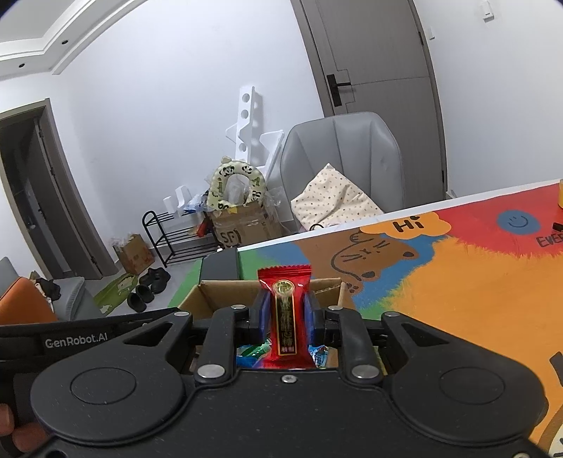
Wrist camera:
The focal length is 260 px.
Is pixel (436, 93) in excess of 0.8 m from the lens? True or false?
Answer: True
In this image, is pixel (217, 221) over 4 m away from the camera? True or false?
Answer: False
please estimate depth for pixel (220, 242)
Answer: From the lens, pixel (220, 242) is about 2.10 m away.
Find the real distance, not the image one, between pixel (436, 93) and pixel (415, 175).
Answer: Between pixel (436, 93) and pixel (415, 175), the distance is 0.67 m.
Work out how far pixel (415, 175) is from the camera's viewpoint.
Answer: The z-distance from the camera to pixel (415, 175) is 1.86 m.
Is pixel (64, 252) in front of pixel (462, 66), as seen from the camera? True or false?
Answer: False
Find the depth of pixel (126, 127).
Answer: The estimated depth of pixel (126, 127) from the camera is 1.82 m.
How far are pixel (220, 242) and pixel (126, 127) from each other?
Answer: From pixel (220, 242) to pixel (126, 127) it is 1.31 m.
